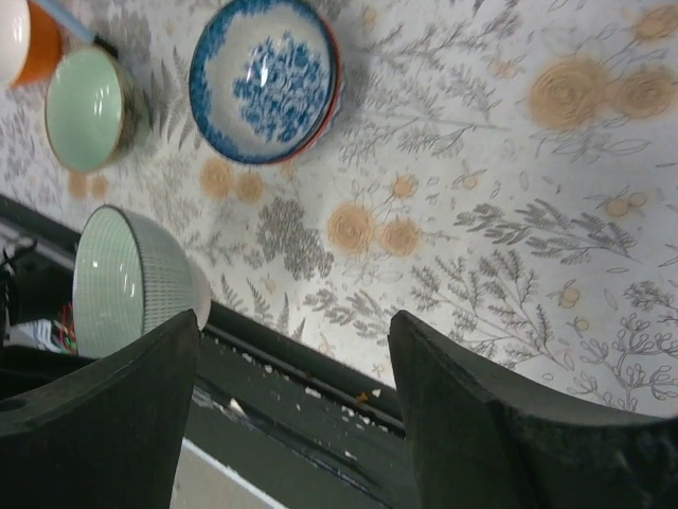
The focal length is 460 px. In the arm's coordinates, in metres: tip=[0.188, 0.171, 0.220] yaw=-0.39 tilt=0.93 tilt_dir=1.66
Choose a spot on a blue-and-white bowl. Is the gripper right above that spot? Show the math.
Blue-and-white bowl: at (264, 60)
Going straight down, the gripper lands at: (451, 264)
Error right in the picture ≈ -0.139 m
Error up in the picture ≈ 0.158 m
Picture right, in the arm's axes = (cos(yaw), sin(yaw)) = (cos(-0.39), sin(-0.39)) = (0.925, -0.380)
Picture up, in the arm's axes = (-sin(yaw), cos(yaw)) = (0.380, 0.925)
Move = error right · picture right + error up · picture up = -0.139 · (0.925, -0.380) + 0.158 · (0.380, 0.925) = (-0.069, 0.199) m
Target = tip + move = (0.188, 0.171) + (-0.069, 0.199) = (0.119, 0.370) m
Length of the move = √((-0.069)² + 0.199²) = 0.211 m
Lined up (within 0.02 m)? 0.211 ≥ 0.02, so no
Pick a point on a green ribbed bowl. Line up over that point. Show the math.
Green ribbed bowl: at (111, 276)
Going straight down, the gripper lands at: (451, 264)
Error right in the picture ≈ -0.169 m
Error up in the picture ≈ -0.002 m
Picture right, in the arm's axes = (cos(yaw), sin(yaw)) = (cos(-0.39), sin(-0.39)) = (0.925, -0.380)
Picture up, in the arm's axes = (-sin(yaw), cos(yaw)) = (0.380, 0.925)
Move = error right · picture right + error up · picture up = -0.169 · (0.925, -0.380) + (-0.002) · (0.380, 0.925) = (-0.157, 0.062) m
Target = tip + move = (0.188, 0.171) + (-0.157, 0.062) = (0.031, 0.233) m
Length of the move = √((-0.157)² + 0.062²) = 0.169 m
Lined up already (within 0.02 m)? 0.169 ≥ 0.02, so no
